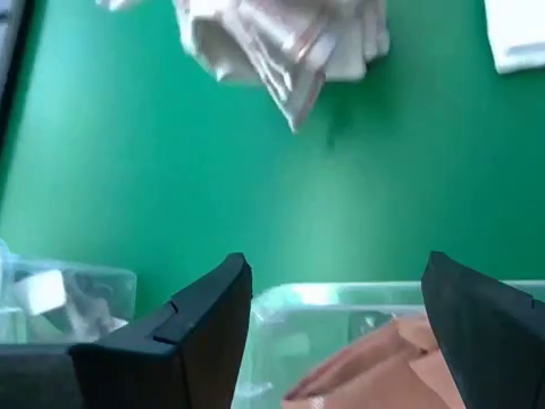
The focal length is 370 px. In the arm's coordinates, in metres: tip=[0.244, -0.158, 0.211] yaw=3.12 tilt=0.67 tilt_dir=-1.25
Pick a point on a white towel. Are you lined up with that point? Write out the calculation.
White towel: at (544, 32)
Where the gripper would land, going straight down: (380, 297)
Gap right in the picture ≈ 0.137 m
Gap up in the picture ≈ 0.191 m
Picture right, in the arm's axes = (cos(yaw), sin(yaw)) = (cos(3.12), sin(3.12)) = (-1.000, 0.022)
Picture up, in the arm's axes = (-sin(yaw), cos(yaw)) = (-0.022, -1.000)
Move = gap right × picture right + gap up × picture up = 0.137 × (-1.000, 0.022) + 0.191 × (-0.022, -1.000) = (-0.141, -0.188) m
New position = tip + move = (0.244, -0.158) + (-0.141, -0.188) = (0.103, -0.346) m
Distance to move = √((-0.141)² + (-0.188)²) = 0.235 m
Lined up (within 0.02 m)? 0.235 ≥ 0.02, so no
